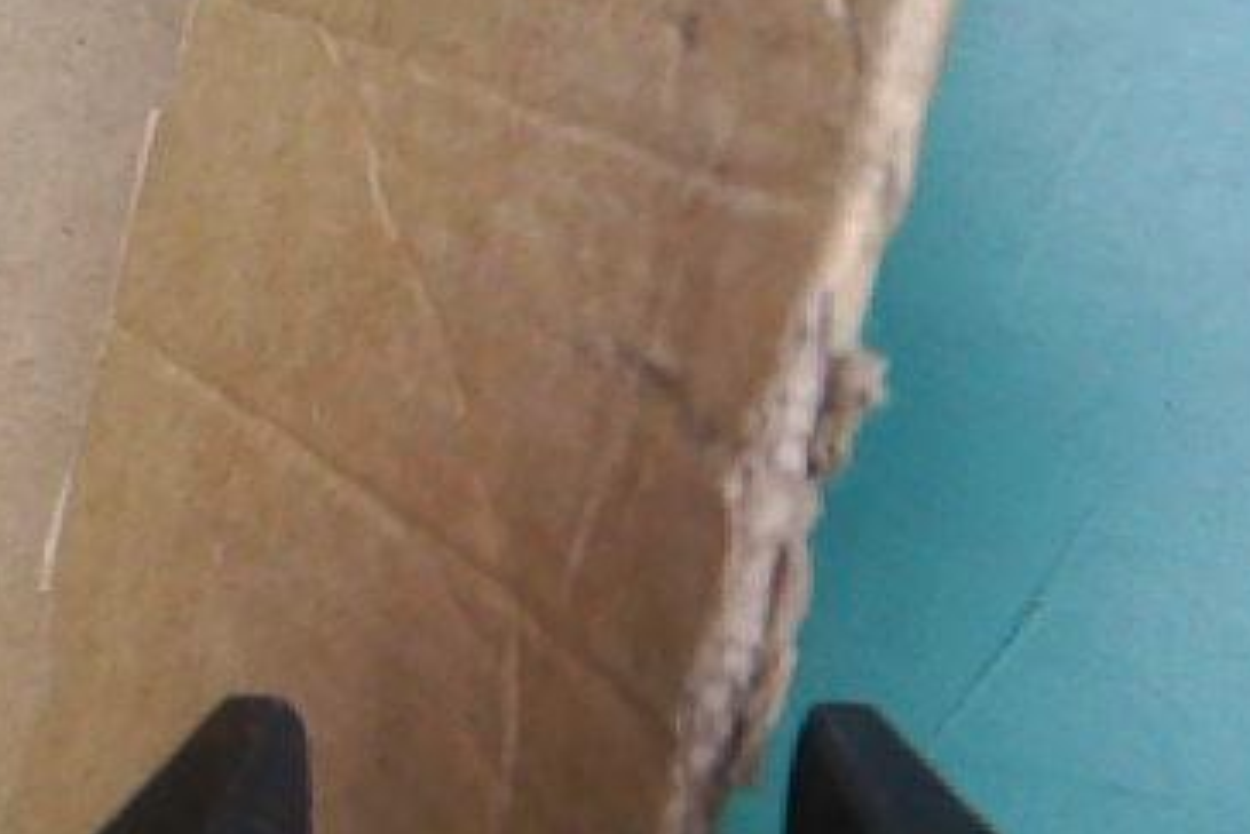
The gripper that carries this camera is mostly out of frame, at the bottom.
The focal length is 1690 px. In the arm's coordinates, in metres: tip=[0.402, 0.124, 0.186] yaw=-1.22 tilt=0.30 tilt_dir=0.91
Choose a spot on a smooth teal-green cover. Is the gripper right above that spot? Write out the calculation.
Smooth teal-green cover: at (1227, 533)
Going straight down, the gripper lands at: (656, 545)
Offset right in the image ≈ 0.070 m
Offset up in the image ≈ 0.004 m
Image right, in the arm's axes = (cos(yaw), sin(yaw)) = (cos(-1.22), sin(-1.22)) = (0.344, -0.939)
Image up, in the arm's axes = (-sin(yaw), cos(yaw)) = (0.939, 0.344)
Move = offset right × image right + offset up × image up = 0.070 × (0.344, -0.939) + 0.004 × (0.939, 0.344) = (0.028, -0.064) m
New position = tip + move = (0.402, 0.124) + (0.028, -0.064) = (0.430, 0.060) m
Distance to move = √(0.028² + (-0.064)²) = 0.070 m
Lined up (within 0.02 m)? 0.070 ≥ 0.02, so no
